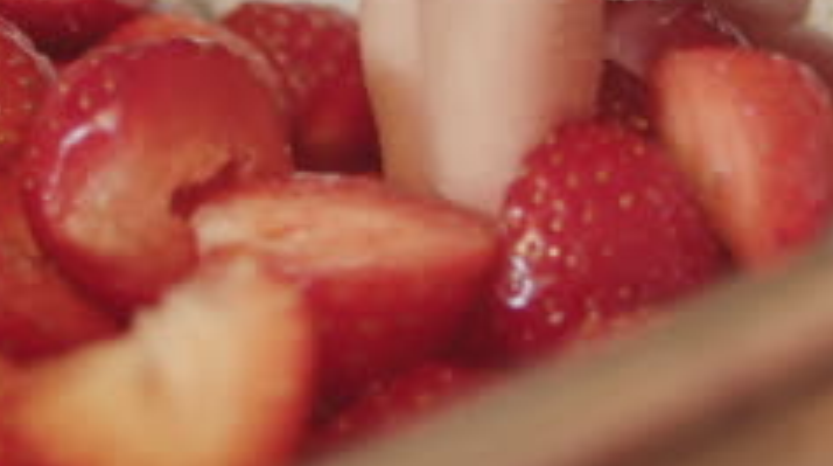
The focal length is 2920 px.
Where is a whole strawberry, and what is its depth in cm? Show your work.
Position in the image: (593, 240)
Opposite edges: (484, 348), (673, 162)
Size in the image = √((673 - 484)² + (348 - 162)²) = 265 px
Real size ≈ 2.8 cm
Depth = focal length · real size / size in the image = 2920 · 2.8 / 265 = 30.9 cm
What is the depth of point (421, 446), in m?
0.218
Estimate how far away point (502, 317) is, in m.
0.309
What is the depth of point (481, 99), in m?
0.321
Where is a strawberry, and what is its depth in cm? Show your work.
Position in the image: (362, 268)
Opposite edges: (204, 204), (470, 313)
Size in the image = √((470 - 204)² + (313 - 204)²) = 287 px
Real size ≈ 3.0 cm
Depth = focal length · real size / size in the image = 2920 · 3.0 / 287 = 30.5 cm
